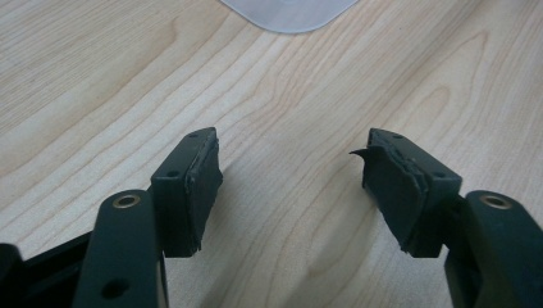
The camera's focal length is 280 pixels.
Determine whether point [511, 188] is located at a distance greater than 80 mm from the camera.
(A) No (B) Yes
Answer: (B)
Could you estimate how far point [283, 21] is from the camera?
(A) 147 mm (B) 40 mm (C) 95 mm (D) 62 mm
Answer: (A)
Tell me: point [455, 200] or point [46, 82], which is nearer the camera?
(A) point [455, 200] (B) point [46, 82]
Answer: (A)
How much distance separates the camera from point [450, 123]?
(A) 120 mm (B) 68 mm
Answer: (A)
Point [73, 104] — depth?
(A) 78 mm (B) 196 mm (C) 123 mm
Answer: (C)
What depth does the camera see point [123, 144] at?
(A) 48 mm (B) 115 mm (C) 31 mm (D) 74 mm
Answer: (B)
Work out how far point [123, 144] is from point [283, 21].
(A) 59 mm (B) 291 mm (C) 100 mm (D) 171 mm
Answer: (C)
Point [455, 200] is how far from point [511, 188]?
(A) 60 mm (B) 120 mm
Answer: (A)
